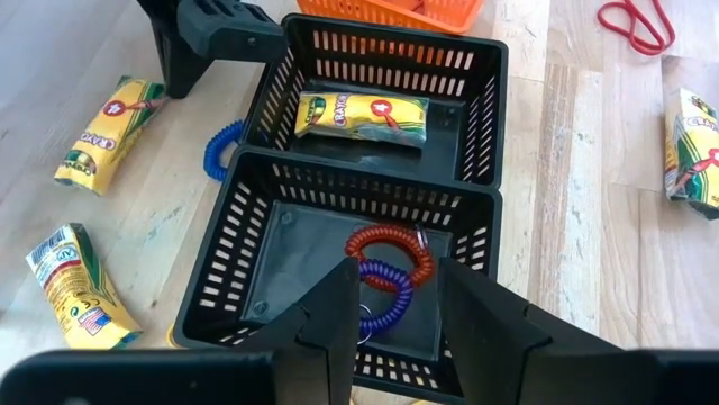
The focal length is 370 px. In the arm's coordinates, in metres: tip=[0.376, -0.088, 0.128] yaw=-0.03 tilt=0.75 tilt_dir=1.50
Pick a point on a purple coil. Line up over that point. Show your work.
Purple coil: pixel (375, 324)
Going straight down, the gripper lands at: (371, 315)
Error right in the image ≈ 0.002 m
Error up in the image ≈ -0.005 m
Image right, in the arm's axes = (cos(yaw), sin(yaw)) = (cos(-0.03), sin(-0.03)) = (1.000, -0.030)
Image up, in the arm's axes = (-sin(yaw), cos(yaw)) = (0.030, 1.000)
Move = error right × image right + error up × image up = 0.002 × (1.000, -0.030) + (-0.005) × (0.030, 1.000) = (0.002, -0.005) m
New position = tip + move = (0.376, -0.088) + (0.002, -0.005) = (0.378, -0.093) m
Length of the move = √(0.002² + (-0.005)²) = 0.005 m
Lined up already (within 0.02 m)? 0.005 < 0.02, so yes
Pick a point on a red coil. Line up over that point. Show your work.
Red coil: pixel (388, 234)
Going straight down, the gripper lands at: (371, 315)
Error right in the image ≈ 0.010 m
Error up in the image ≈ 0.050 m
Image right, in the arm's axes = (cos(yaw), sin(yaw)) = (cos(-0.03), sin(-0.03)) = (1.000, -0.030)
Image up, in the arm's axes = (-sin(yaw), cos(yaw)) = (0.030, 1.000)
Move = error right × image right + error up × image up = 0.010 × (1.000, -0.030) + 0.050 × (0.030, 1.000) = (0.011, 0.050) m
New position = tip + move = (0.376, -0.088) + (0.011, 0.050) = (0.387, -0.038) m
Length of the move = √(0.011² + 0.050²) = 0.051 m
Lined up already (within 0.02 m)? 0.051 ≥ 0.02, so no
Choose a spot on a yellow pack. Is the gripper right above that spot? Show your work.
Yellow pack: pixel (85, 170)
Going straight down, the gripper lands at: (371, 315)
Error right in the image ≈ -0.196 m
Error up in the image ≈ 0.094 m
Image right, in the arm's axes = (cos(yaw), sin(yaw)) = (cos(-0.03), sin(-0.03)) = (1.000, -0.030)
Image up, in the arm's axes = (-sin(yaw), cos(yaw)) = (0.030, 1.000)
Move = error right × image right + error up × image up = -0.196 × (1.000, -0.030) + 0.094 × (0.030, 1.000) = (-0.193, 0.100) m
New position = tip + move = (0.376, -0.088) + (-0.193, 0.100) = (0.183, 0.012) m
Length of the move = √((-0.193)² + 0.100²) = 0.217 m
Lined up (within 0.02 m)? 0.217 ≥ 0.02, so no
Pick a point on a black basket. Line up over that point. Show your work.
Black basket: pixel (348, 56)
Going straight down, the gripper lands at: (371, 315)
Error right in the image ≈ -0.016 m
Error up in the image ≈ 0.182 m
Image right, in the arm's axes = (cos(yaw), sin(yaw)) = (cos(-0.03), sin(-0.03)) = (1.000, -0.030)
Image up, in the arm's axes = (-sin(yaw), cos(yaw)) = (0.030, 1.000)
Move = error right × image right + error up × image up = -0.016 × (1.000, -0.030) + 0.182 × (0.030, 1.000) = (-0.011, 0.182) m
New position = tip + move = (0.376, -0.088) + (-0.011, 0.182) = (0.365, 0.094) m
Length of the move = √((-0.011)² + 0.182²) = 0.182 m
Lined up already (within 0.02 m)? 0.182 ≥ 0.02, so no
